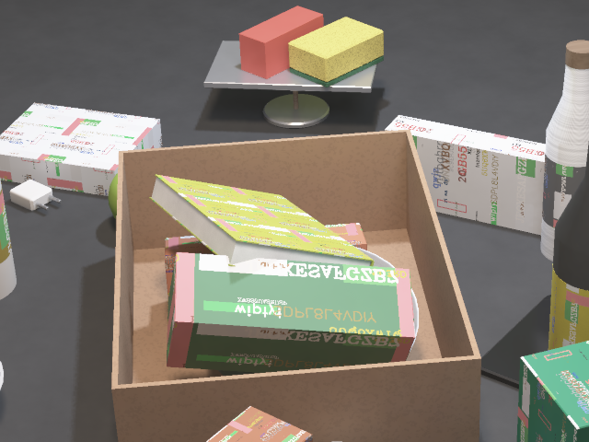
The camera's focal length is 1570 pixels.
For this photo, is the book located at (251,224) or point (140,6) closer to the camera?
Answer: book located at (251,224)
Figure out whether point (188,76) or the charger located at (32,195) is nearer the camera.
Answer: charger located at (32,195)
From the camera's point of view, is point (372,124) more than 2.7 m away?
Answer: no
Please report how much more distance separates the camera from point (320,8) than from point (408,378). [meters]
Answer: 0.90
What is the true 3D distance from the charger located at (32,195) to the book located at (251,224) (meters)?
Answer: 0.42
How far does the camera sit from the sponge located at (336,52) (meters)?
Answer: 1.81
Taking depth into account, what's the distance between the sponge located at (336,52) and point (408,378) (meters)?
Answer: 0.62
